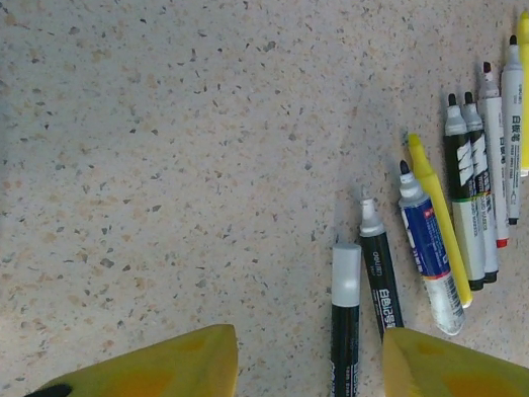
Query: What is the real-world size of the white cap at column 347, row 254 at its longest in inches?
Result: 1.3
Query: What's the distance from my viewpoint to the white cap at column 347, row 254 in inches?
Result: 8.0
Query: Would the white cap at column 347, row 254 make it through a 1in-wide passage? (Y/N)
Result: Y.
